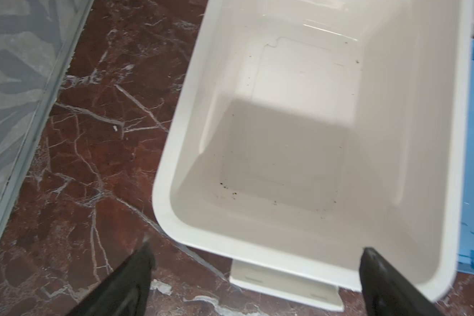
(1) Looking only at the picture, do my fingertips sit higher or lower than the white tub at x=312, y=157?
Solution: The fingertips are lower in the picture.
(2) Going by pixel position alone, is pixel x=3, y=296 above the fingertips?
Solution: No.
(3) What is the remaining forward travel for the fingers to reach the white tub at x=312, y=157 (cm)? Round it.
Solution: Looking down the gripper's axis, the fingertips are behind the white tub by 24 centimeters.
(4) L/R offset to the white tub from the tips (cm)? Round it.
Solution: The left/right gap between the gripper fingers and the white tub measures 9 centimeters to the right.
